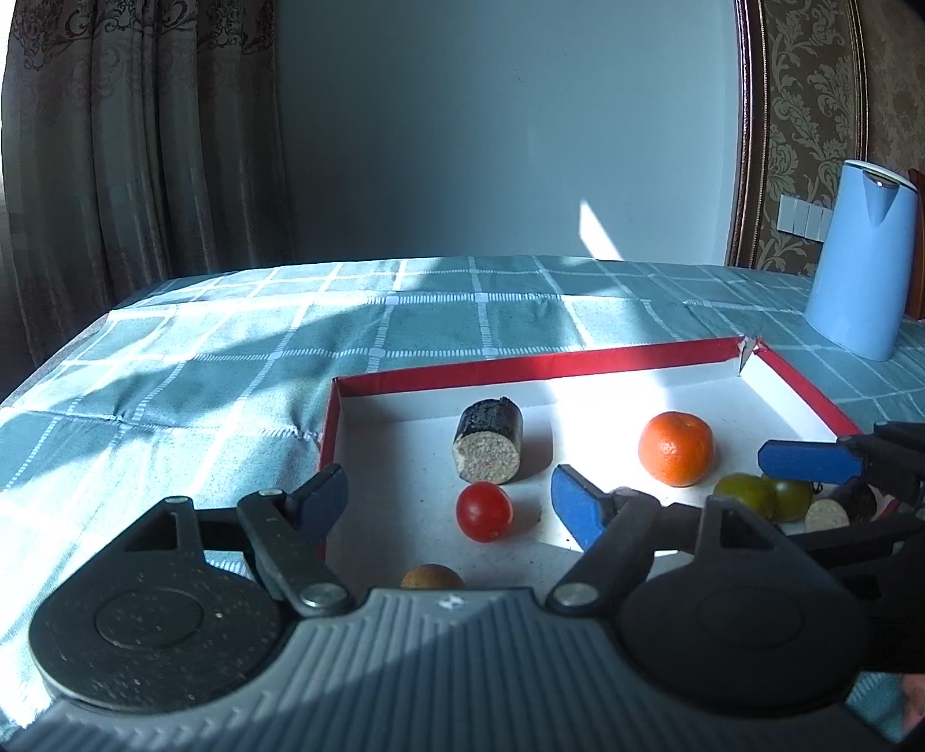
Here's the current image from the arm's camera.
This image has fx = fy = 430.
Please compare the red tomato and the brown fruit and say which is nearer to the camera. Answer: I'd say the brown fruit.
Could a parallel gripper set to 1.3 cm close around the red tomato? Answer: No.
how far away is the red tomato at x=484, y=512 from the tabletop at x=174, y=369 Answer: 30.1 cm
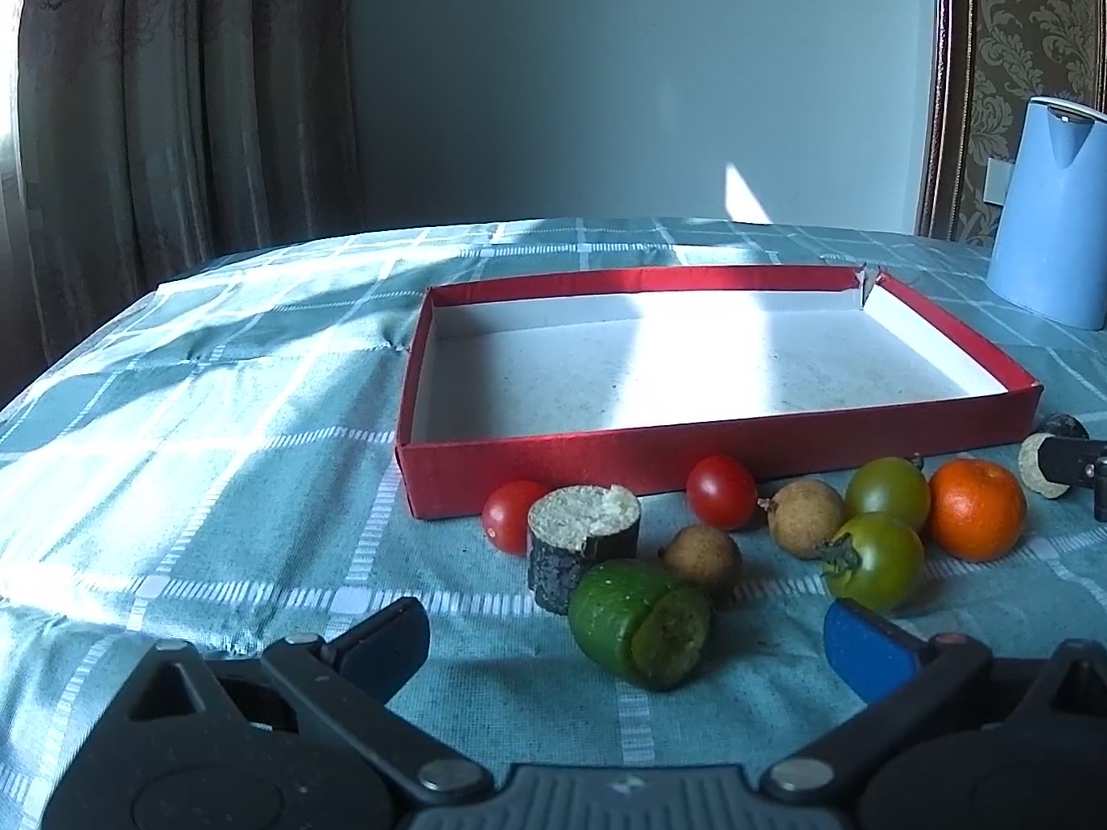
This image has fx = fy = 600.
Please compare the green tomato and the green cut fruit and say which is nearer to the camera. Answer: I'd say the green cut fruit.
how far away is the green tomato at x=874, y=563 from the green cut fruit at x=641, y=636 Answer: 7.8 cm
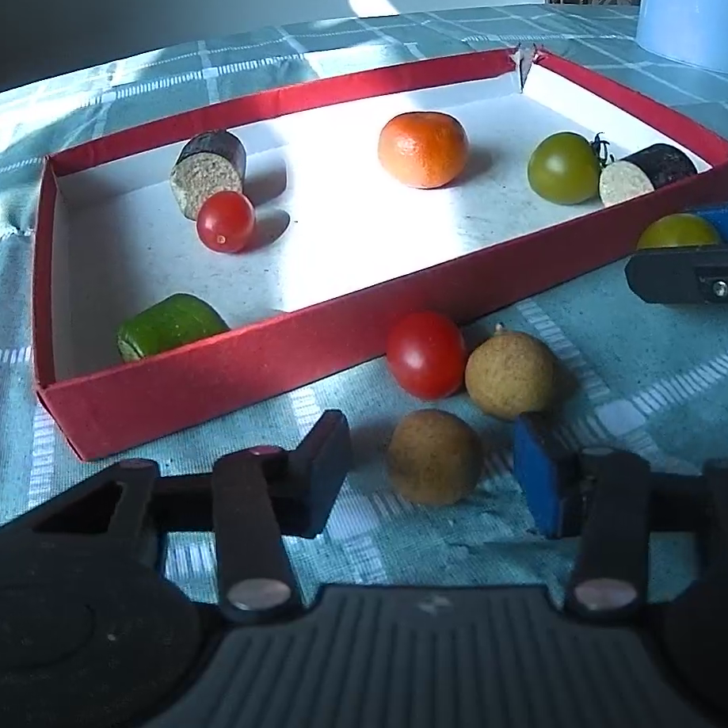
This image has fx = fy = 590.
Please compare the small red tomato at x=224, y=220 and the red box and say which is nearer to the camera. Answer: I'd say the red box.
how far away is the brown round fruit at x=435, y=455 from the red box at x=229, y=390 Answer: 6.6 cm
